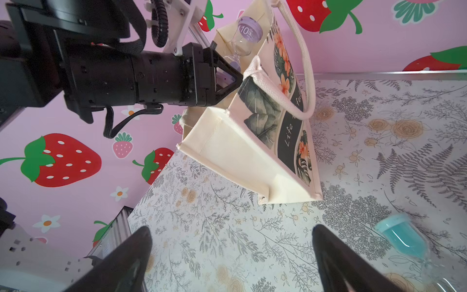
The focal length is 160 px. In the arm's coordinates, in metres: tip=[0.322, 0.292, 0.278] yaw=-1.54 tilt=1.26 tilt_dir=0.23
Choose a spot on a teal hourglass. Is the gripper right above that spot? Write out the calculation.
Teal hourglass: at (404, 240)
Where the gripper would land: (316, 280)
Gap right in the image ≈ 0.126 m
Gap up in the image ≈ 0.032 m
Image right, in the arm's axes = (cos(yaw), sin(yaw)) = (cos(-1.54), sin(-1.54)) = (0.031, -1.000)
Image up, in the arm's axes = (-sin(yaw), cos(yaw)) = (1.000, 0.031)
Move = gap right · image right + gap up · image up = 0.126 · (0.031, -1.000) + 0.032 · (1.000, 0.031) = (0.036, -0.125) m
Goal = tip + move = (0.322, 0.292) + (0.036, -0.125) = (0.358, 0.167) m
Length of the move = √(0.036² + (-0.125)²) = 0.130 m
Lined up (within 0.02 m)? 0.130 ≥ 0.02, so no
